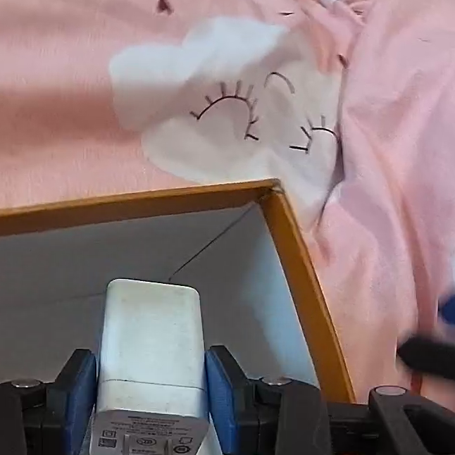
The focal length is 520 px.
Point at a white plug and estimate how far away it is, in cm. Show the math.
Position in the image: (152, 415)
Edge pixels: (98, 381), (205, 391)
Size in pixels = √((205 - 98)² + (391 - 381)²) = 107 px
Real size ≈ 2.7 cm
Depth = focal length × real size / size in pixels = 520 × 2.7 / 107 = 13.1 cm
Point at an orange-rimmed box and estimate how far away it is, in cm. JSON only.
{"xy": [0, 325], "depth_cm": 23.1}
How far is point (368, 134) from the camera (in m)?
0.355
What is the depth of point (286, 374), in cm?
18.5
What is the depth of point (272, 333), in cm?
19.0
